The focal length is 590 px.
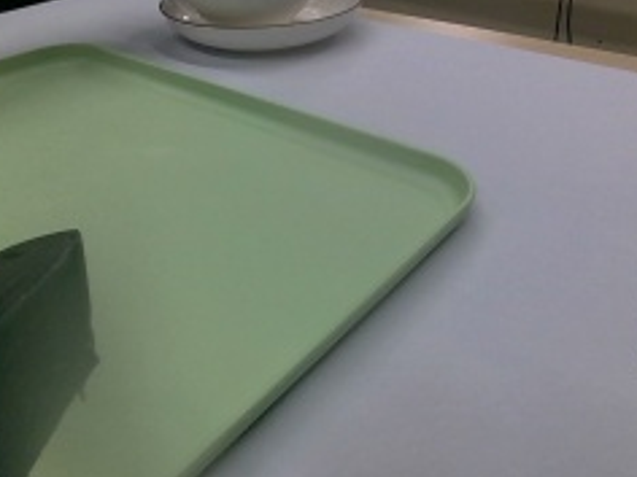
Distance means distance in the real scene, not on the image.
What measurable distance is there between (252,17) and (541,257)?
325mm

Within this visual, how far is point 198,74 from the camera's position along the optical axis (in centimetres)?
44.6

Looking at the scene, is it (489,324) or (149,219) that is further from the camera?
(149,219)

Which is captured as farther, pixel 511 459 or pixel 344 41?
pixel 344 41

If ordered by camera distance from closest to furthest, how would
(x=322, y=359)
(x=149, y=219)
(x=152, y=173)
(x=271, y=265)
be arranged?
(x=322, y=359), (x=271, y=265), (x=149, y=219), (x=152, y=173)

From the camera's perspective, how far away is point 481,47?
478 mm

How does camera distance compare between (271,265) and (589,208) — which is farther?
(589,208)

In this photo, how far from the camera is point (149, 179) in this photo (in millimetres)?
312

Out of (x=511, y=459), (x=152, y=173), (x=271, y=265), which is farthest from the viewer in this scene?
(x=152, y=173)

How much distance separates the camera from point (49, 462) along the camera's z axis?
18.1 cm

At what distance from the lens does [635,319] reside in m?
0.23

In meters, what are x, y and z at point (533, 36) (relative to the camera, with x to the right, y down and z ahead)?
(0.551, -0.522, 1.486)

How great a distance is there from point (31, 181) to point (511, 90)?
12.30 inches

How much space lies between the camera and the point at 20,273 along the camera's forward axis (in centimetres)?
7.4

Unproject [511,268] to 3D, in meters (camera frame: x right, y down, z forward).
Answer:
(0.083, 0.012, 0.253)

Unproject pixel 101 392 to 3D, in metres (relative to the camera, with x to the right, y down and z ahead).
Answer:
(-0.074, 0.052, 0.201)

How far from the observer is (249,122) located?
0.36 m

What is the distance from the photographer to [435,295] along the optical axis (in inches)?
9.49

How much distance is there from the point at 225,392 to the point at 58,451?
5.4 centimetres

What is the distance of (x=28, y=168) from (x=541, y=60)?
37.3 centimetres

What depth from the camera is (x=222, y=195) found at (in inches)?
11.73

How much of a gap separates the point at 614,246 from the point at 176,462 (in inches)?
8.07

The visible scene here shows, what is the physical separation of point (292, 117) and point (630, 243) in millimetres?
194
